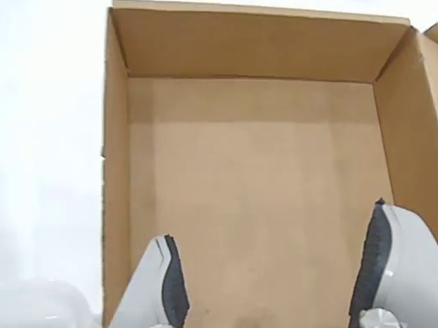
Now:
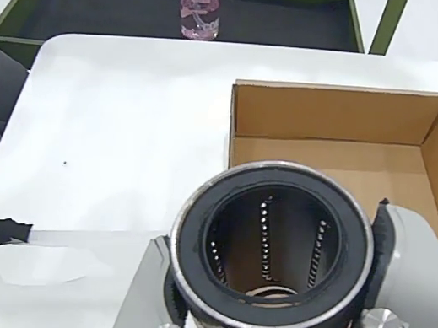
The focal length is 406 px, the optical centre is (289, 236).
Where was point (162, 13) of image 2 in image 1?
out of view
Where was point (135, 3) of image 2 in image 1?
out of view
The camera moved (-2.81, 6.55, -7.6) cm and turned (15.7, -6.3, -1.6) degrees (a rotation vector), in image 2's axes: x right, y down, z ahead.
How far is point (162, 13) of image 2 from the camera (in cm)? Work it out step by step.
Match in image 1: out of view, so can't triangulate
Estimated depth ≈ 82.4 cm
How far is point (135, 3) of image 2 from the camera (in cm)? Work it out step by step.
Match in image 1: out of view, so can't triangulate
Estimated depth ≈ 82.7 cm
